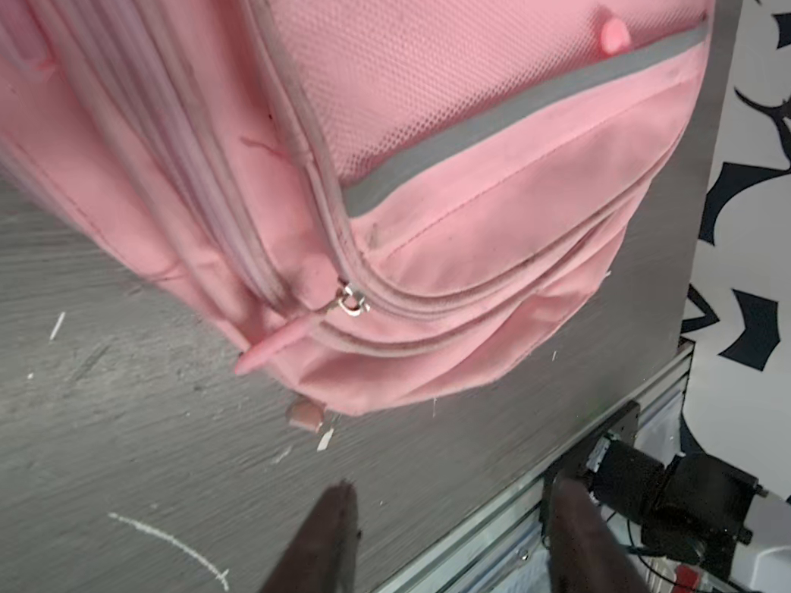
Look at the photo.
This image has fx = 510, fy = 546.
the pink bag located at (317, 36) forward distance from tips along the gripper's pointing direction - 3in
the grey reflective strip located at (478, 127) gripper-relative location - right: 1in, up: 1in and forward: 4in
horizontal and vertical TCP correction for the pink bag - left: 1in and up: 3in
